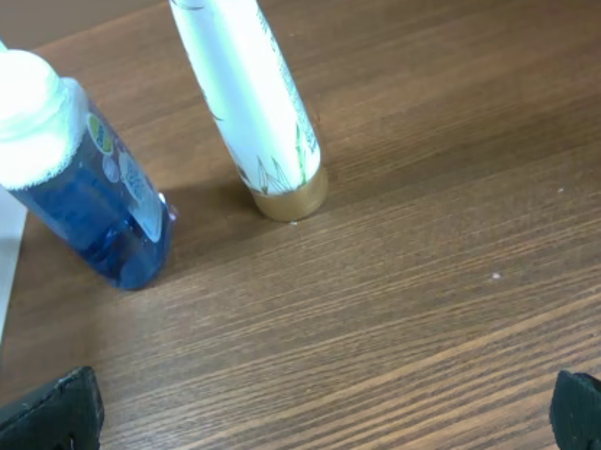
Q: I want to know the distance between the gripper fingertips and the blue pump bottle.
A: 18.5 cm
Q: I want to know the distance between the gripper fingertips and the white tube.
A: 15.7 cm
